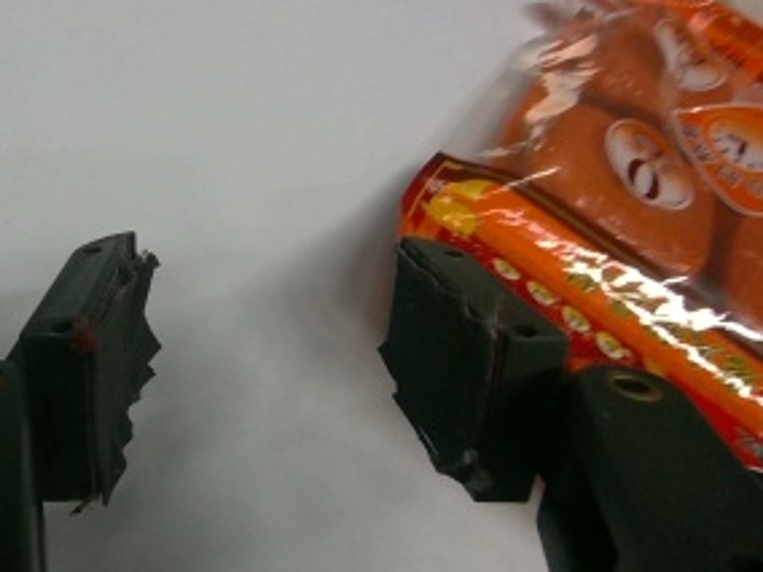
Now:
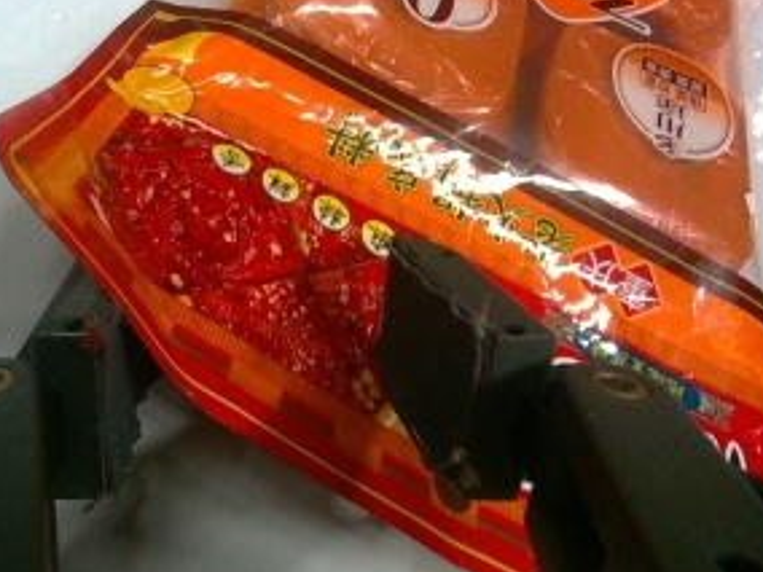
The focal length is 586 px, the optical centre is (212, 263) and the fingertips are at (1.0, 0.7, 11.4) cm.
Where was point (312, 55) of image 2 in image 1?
[561, 208]
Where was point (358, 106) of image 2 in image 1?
[593, 249]
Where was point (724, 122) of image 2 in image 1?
out of view
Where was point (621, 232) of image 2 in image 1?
out of view
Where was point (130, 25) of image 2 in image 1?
[431, 167]
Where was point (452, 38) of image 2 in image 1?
[660, 213]
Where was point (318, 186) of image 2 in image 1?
[564, 299]
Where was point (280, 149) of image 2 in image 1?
[534, 266]
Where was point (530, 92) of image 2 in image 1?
[721, 261]
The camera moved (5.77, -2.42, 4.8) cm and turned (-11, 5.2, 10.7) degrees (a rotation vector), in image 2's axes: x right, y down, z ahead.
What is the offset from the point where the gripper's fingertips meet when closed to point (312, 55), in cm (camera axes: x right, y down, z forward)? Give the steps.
In image 1: (561, 208)
Lens distortion: small
Corrected for the turn = (561, 208) rotated by (11, -5.2, -10.7) degrees = (480, 37)
Shift in x = 480 - 312 = 168 px
Pixels from centre = 480 - 212 = 268 px
Depth = (focal length * move right - pixels from centre * move ahead) / shift = (586 * 5.77 - 268 * 4.8) / 168 = (3381.22 - 1286.4) / 168 = 2094.82 / 168 = 12.5 cm
Right of the camera = (x - centre x) * depth / focal length = (312 - 212) * 12.5 / 586 = 2.1 cm
Down from the camera = (y - centre y) * depth / focal length = (55 - 263) * 12.5 / 586 = -4.4 cm
Offset = (right, down, depth) - fingertips = (2.1, -4.4, 12.5) - (1.0, 0.7, 11.4) = (1.1, -5.1, 1.1) cm
Between the fingers? no
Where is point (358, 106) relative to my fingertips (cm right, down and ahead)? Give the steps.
In image 1: (593, 249)
Lens distortion: small
Corrected for the turn = (593, 249) rotated by (11, -5.2, -10.7) degrees = (514, 74)
Shift in x = 514 - 358 = 156 px
Pixels from centre = 514 - 212 = 302 px
Depth = (focal length * move right - pixels from centre * move ahead) / shift = (586 * 5.77 - 302 * 4.8) / 156 = (3381.22 - 1449.6) / 156 = 1931.62 / 156 = 12.4 cm
Right of the camera = (x - centre x) * depth / focal length = (358 - 212) * 12.4 / 586 = 3.1 cm
Down from the camera = (y - centre y) * depth / focal length = (106 - 263) * 12.4 / 586 = -3.3 cm
Offset = (right, down, depth) - fingertips = (3.1, -3.3, 12.4) - (1.0, 0.7, 11.4) = (2.1, -4.0, 1.0) cm
Between the fingers? no
